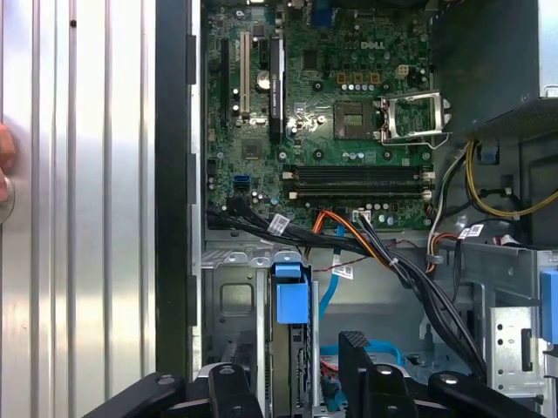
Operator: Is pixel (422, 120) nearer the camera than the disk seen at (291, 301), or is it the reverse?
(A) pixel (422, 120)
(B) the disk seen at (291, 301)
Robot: B
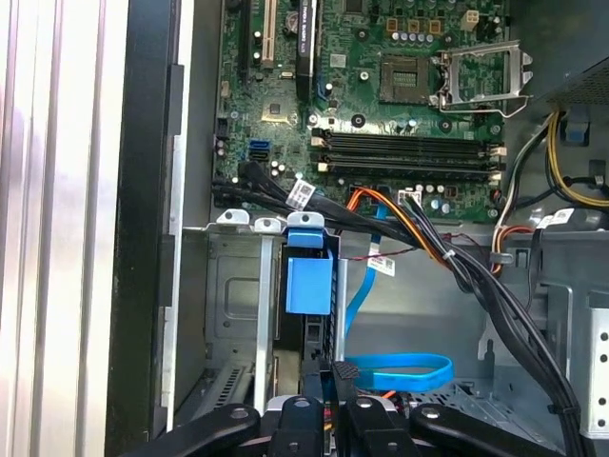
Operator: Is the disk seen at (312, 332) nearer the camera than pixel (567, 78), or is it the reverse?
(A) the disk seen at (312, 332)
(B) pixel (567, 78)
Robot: A
